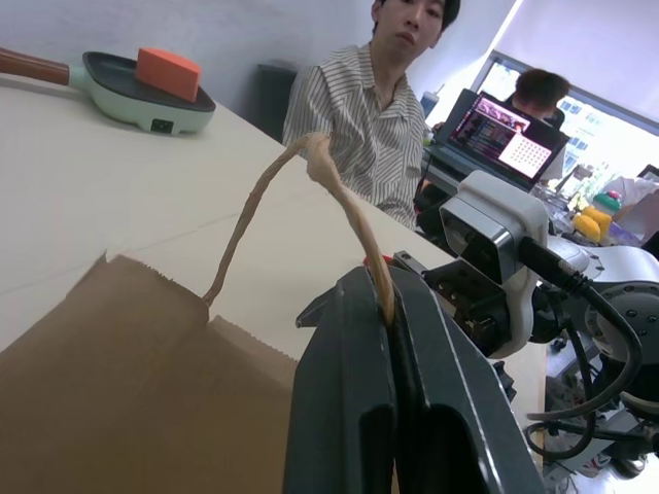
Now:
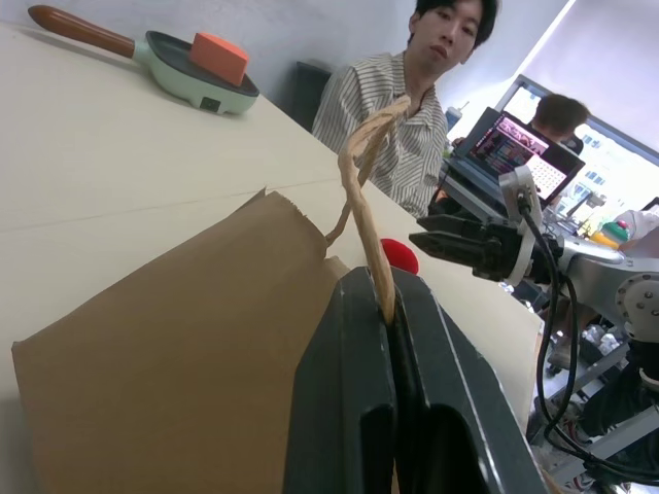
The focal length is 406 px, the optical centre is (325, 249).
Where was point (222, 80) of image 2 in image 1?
[175, 97]
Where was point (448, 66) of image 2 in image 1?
[417, 52]
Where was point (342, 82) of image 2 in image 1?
[308, 83]
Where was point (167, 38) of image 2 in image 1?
[108, 58]
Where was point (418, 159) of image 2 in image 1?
[397, 152]
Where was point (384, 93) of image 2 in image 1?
[353, 88]
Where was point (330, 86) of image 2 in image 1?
[296, 88]
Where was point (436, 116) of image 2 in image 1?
[410, 106]
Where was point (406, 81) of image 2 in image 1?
[375, 74]
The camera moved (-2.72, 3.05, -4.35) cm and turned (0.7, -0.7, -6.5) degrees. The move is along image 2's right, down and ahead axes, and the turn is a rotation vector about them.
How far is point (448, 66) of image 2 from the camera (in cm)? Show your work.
Same point in image 1: (417, 52)
Lens distortion: small
With the camera's turn undone = (417, 52) rotated by (-0.7, 0.7, 6.5) degrees = (443, 69)
Shift in x = 443 - 448 = -5 px, too small to triangulate
Depth ~ 101.1 cm
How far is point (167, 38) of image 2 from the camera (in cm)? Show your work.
Same point in image 1: (108, 58)
Lens distortion: small
With the camera's turn undone = (108, 58) rotated by (-0.7, 0.7, 6.5) degrees = (138, 42)
Shift in x = 138 - 167 = -29 px
Pixels from centre = 138 - 325 = -187 px
Depth = (focal length * move right - pixels from centre * move ahead) / shift = (406 * (-2.72) - (-187) * (-4.35)) / (-29) = (-1104.32 - 813.45) / (-29) = -1917.77 / (-29) = 66.1 cm
